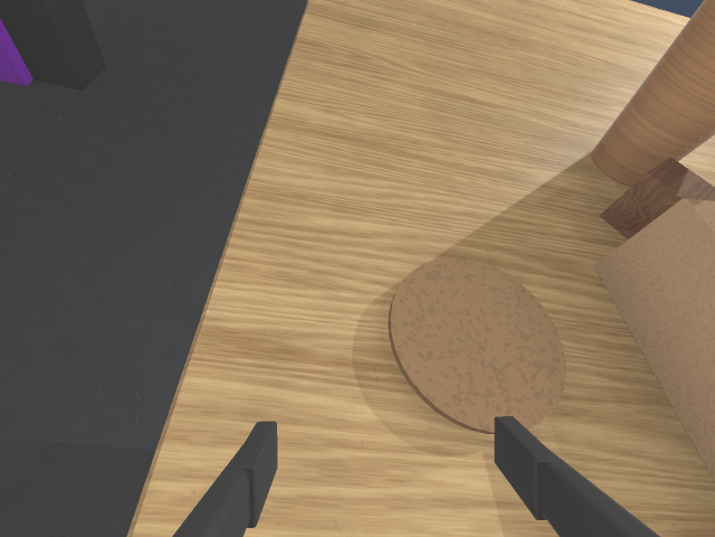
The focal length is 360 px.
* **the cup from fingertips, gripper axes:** 19.1 centimeters right, 15.4 centimeters up, 11.8 centimeters forward
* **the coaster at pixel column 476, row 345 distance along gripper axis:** 5.5 centimeters
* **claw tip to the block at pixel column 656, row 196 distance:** 22.3 centimeters
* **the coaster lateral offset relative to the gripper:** 4.7 centimeters right
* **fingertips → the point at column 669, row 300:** 16.0 centimeters
